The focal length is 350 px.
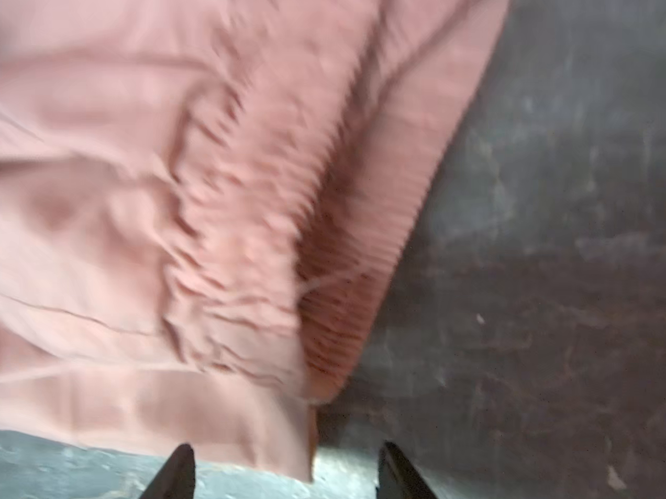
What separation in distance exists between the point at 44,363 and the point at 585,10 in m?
0.23

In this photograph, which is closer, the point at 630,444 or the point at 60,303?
the point at 60,303

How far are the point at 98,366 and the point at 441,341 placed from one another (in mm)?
124

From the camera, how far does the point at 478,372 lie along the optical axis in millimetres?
135

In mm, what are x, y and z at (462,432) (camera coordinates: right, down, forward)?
(46, 62, 133)

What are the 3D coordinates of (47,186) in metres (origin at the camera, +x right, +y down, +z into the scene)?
(-0.087, -0.018, 0.097)

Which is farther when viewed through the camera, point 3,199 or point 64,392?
point 64,392

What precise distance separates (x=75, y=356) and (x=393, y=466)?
0.335 feet

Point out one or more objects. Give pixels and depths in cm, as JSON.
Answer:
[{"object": "shorts", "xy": [84, 205], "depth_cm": 9.4}]

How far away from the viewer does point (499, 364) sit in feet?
0.44

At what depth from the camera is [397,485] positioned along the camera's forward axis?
0.260 feet

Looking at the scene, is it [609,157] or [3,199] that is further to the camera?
[609,157]

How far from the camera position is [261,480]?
0.14 m

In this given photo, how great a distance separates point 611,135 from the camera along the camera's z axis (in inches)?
5.44

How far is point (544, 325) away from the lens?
135 mm

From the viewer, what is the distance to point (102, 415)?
0.386 feet

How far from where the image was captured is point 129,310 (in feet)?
0.29
